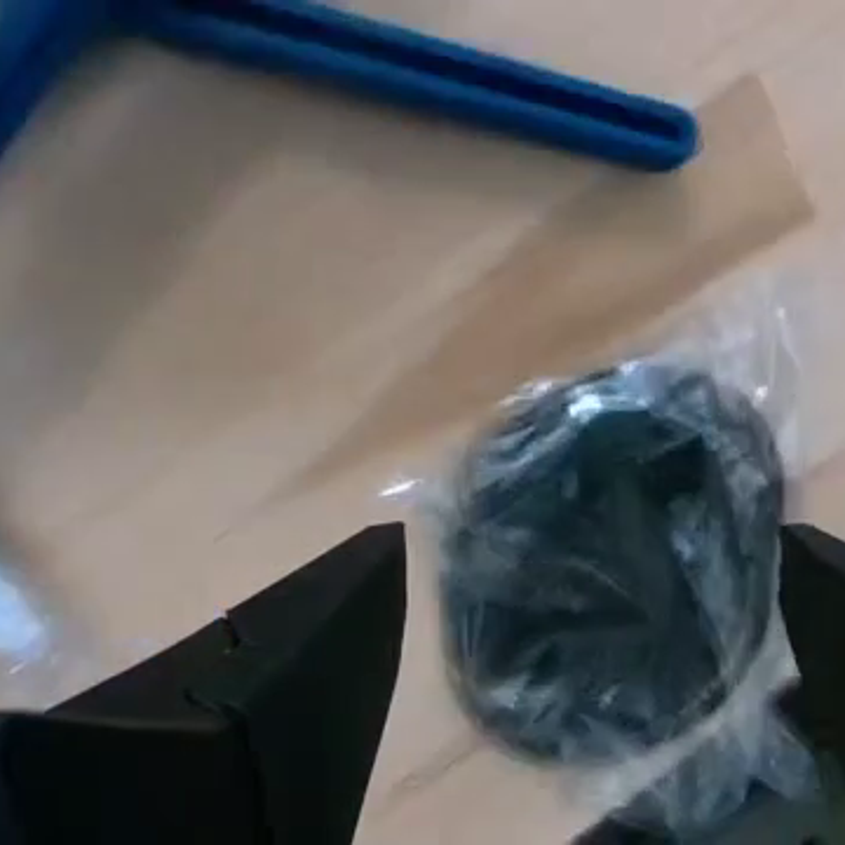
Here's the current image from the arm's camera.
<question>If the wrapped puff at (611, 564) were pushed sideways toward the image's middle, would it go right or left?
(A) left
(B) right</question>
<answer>A</answer>
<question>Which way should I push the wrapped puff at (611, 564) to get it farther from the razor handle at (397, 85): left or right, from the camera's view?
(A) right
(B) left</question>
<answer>A</answer>
